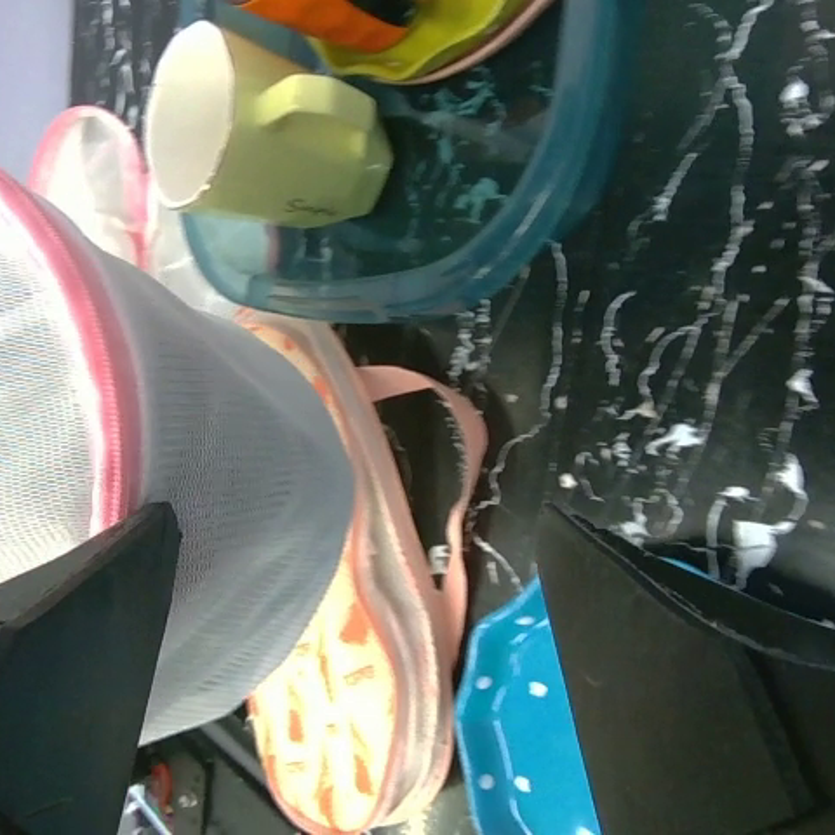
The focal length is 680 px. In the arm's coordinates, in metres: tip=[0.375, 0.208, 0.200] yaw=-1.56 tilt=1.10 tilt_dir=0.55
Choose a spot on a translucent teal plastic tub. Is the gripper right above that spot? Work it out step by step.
Translucent teal plastic tub: at (505, 146)
Spot straight below the gripper: (677, 468)
Offset right in the picture ≈ -0.076 m
Offset up in the picture ≈ 0.154 m
Picture right, in the arm's axes = (cos(yaw), sin(yaw)) = (cos(-1.56), sin(-1.56)) = (0.011, -1.000)
Picture up, in the arm's axes = (-sin(yaw), cos(yaw)) = (1.000, 0.011)
Move = offset right × picture right + offset up × picture up = -0.076 × (0.011, -1.000) + 0.154 × (1.000, 0.011) = (0.153, 0.078) m
Target = tip + move = (0.375, 0.208) + (0.153, 0.078) = (0.528, 0.286) m
Length of the move = √(0.153² + 0.078²) = 0.172 m
Lined up (within 0.02 m)? 0.172 ≥ 0.02, so no
